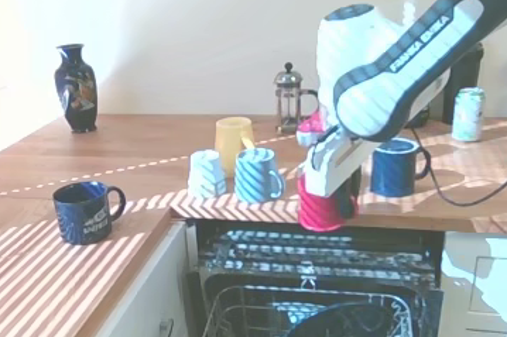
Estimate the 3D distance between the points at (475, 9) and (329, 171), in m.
0.32
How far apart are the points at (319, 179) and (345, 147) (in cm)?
6.6
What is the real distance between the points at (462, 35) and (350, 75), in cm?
13.6
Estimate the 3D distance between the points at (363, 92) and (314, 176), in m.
0.19
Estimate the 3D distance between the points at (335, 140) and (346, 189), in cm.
11.3
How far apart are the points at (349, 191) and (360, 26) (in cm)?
28.1
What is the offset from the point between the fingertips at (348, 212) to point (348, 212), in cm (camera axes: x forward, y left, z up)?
-1.5, 0.4, 0.1
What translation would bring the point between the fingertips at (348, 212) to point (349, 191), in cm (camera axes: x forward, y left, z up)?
-4.7, 1.0, 3.6
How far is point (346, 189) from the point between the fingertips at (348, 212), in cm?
6.7
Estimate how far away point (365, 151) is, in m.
0.90
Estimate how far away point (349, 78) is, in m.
0.68
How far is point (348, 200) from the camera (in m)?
0.92
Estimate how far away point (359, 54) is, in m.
0.75
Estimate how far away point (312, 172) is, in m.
0.83
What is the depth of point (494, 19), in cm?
55.7
